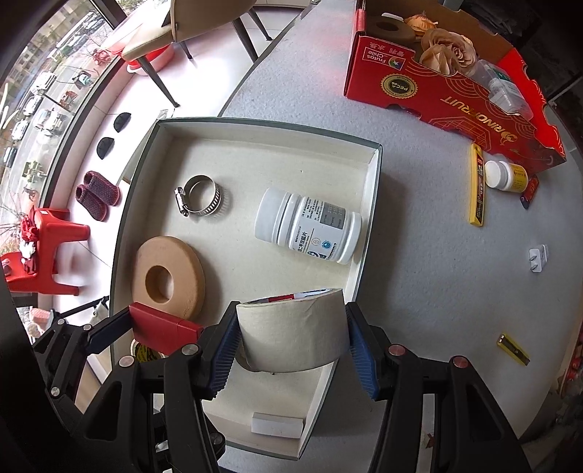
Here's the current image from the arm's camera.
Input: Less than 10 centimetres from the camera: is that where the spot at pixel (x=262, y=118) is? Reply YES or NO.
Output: NO
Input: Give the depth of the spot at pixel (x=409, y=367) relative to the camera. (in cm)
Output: 6.2
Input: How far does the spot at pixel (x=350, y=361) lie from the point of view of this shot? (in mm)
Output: 172
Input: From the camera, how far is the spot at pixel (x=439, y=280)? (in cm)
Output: 17.3
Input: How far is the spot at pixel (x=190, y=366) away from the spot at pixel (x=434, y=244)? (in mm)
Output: 202
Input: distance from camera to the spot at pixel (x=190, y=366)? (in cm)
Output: 6.5
